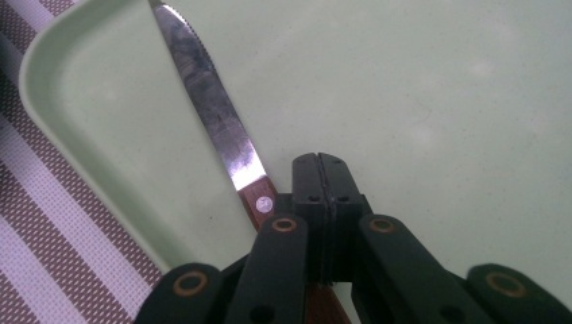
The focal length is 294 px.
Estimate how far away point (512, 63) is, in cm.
13.5
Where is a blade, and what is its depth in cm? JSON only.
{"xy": [205, 94], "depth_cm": 12.7}
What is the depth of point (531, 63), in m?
0.14
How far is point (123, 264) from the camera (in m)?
0.11
